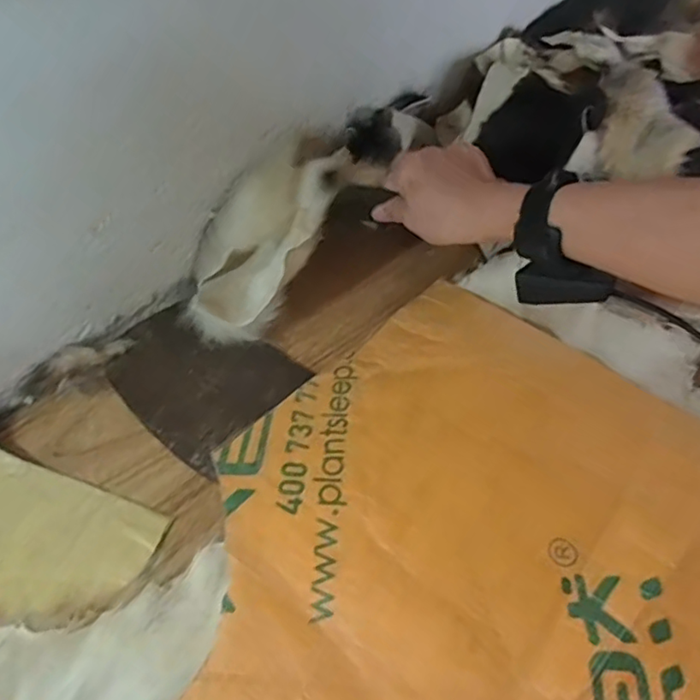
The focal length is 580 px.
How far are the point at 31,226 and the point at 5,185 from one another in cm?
3.4

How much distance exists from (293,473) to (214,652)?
0.131 metres

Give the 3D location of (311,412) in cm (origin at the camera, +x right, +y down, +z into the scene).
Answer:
(-3.2, 5.3, 48.8)

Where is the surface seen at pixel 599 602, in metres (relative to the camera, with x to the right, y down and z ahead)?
(0.157, 0.159, 0.367)

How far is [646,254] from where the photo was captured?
350 mm

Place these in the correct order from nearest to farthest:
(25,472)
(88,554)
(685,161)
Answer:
(88,554)
(25,472)
(685,161)

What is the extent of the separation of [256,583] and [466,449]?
18.0 cm

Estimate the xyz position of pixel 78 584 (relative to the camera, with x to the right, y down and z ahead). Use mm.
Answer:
(-192, 166, 412)

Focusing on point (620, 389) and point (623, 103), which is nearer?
point (620, 389)

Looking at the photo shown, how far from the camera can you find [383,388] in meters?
0.496

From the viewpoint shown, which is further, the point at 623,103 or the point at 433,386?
the point at 623,103

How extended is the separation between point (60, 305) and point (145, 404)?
0.112 meters

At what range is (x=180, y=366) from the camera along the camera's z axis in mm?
534

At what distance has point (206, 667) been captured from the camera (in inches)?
14.27

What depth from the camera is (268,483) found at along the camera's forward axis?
44.3 centimetres

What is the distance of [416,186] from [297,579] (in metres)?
0.313

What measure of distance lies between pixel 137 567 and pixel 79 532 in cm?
5.9

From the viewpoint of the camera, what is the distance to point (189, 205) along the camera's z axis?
0.537 m

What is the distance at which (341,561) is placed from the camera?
1.309 feet

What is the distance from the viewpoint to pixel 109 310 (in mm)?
543

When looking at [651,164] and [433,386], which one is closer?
[433,386]

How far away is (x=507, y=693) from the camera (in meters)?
0.342

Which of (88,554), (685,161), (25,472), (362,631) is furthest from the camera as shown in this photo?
(685,161)
